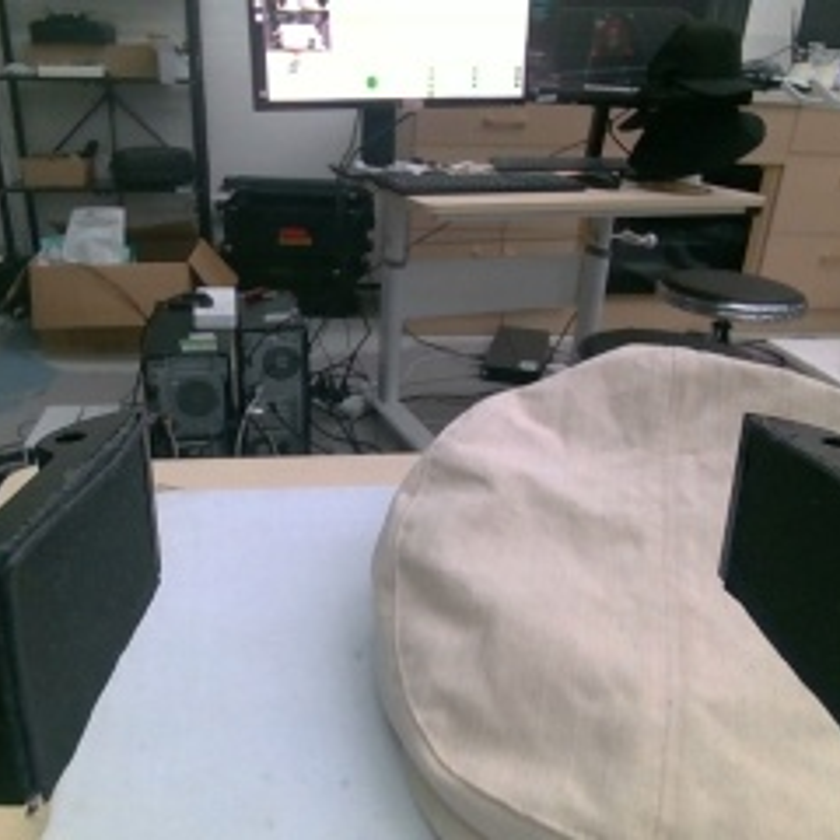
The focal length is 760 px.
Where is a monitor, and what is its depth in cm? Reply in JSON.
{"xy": [344, 54], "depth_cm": 155.5}
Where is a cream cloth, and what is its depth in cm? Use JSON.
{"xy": [600, 708], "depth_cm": 21.9}
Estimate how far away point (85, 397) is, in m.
2.150
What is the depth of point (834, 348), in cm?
261.3
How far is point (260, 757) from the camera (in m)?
0.253
